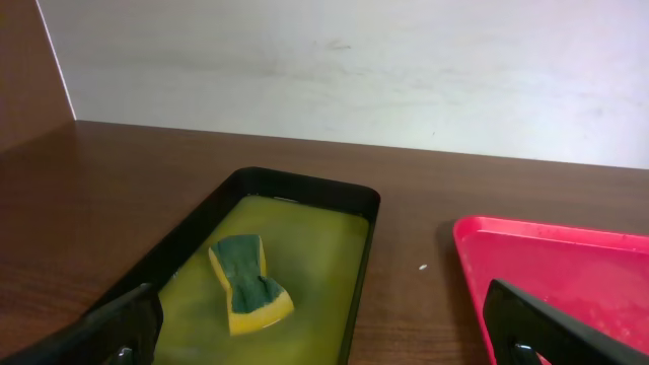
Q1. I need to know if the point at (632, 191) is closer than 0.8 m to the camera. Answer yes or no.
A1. yes

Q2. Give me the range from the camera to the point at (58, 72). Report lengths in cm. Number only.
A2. 59.7

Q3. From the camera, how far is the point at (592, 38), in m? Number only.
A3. 0.497

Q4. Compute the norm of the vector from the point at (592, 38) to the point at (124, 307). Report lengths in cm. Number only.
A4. 66.9

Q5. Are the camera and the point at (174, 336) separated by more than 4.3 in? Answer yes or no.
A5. yes

